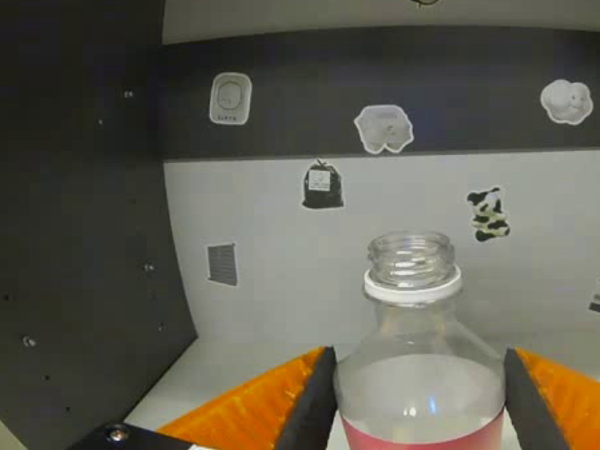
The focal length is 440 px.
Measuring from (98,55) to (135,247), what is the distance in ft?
0.550

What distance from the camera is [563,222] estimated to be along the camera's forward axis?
309 mm

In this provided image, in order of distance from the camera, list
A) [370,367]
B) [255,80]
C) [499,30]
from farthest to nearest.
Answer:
[255,80] > [499,30] > [370,367]

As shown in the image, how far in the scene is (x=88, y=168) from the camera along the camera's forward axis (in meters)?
0.273

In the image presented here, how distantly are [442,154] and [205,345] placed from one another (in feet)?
1.019

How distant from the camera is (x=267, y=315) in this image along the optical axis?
404 mm

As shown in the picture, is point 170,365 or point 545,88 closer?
point 545,88

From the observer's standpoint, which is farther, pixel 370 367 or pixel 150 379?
pixel 150 379

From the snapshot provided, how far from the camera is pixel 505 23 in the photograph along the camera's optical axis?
0.873ft

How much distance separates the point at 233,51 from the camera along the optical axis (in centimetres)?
32.3

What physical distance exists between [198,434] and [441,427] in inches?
2.61

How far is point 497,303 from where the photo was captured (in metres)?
0.348

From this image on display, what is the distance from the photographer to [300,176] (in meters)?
0.348

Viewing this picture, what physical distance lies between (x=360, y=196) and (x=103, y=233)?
0.204m

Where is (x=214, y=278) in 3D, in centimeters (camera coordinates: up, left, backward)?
(-5.8, 8.3, -40.3)

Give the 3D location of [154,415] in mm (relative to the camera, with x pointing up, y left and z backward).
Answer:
(-171, 126, -298)

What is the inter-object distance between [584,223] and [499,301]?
110 mm

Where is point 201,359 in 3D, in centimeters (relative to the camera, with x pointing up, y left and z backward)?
(-14.7, 10.2, -39.1)

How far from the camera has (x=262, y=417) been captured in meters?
0.108

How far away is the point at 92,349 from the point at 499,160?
347mm

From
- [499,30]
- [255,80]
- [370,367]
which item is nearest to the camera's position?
[370,367]

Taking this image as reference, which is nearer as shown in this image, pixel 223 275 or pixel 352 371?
pixel 352 371

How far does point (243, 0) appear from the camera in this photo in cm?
30.7
